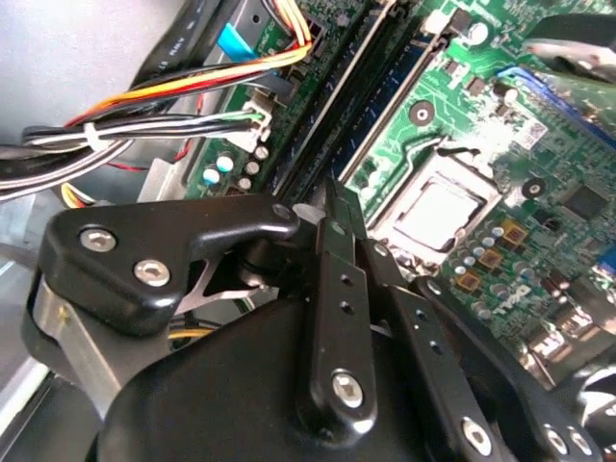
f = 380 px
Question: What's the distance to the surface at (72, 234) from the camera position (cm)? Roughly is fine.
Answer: 7 cm

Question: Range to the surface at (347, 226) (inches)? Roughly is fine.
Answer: 5 in

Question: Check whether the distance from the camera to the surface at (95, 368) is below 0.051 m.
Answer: No

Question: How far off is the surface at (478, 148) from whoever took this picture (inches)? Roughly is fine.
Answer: 7 in

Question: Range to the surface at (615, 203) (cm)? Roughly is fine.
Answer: 20 cm

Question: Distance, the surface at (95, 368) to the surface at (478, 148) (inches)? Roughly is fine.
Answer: 7 in

